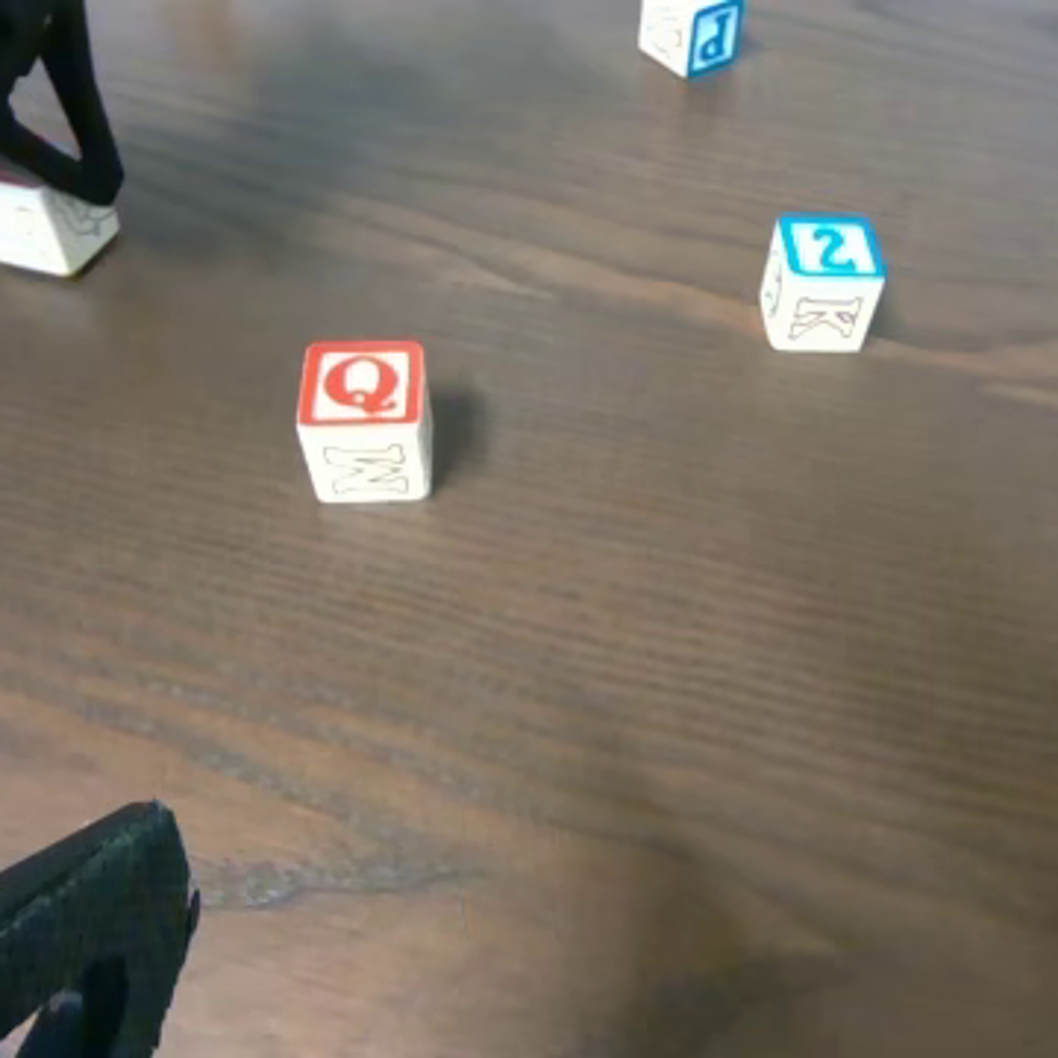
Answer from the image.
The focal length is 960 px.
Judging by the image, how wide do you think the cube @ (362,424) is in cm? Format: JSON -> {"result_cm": 3.2}
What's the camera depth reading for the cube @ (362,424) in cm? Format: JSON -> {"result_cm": 23.4}
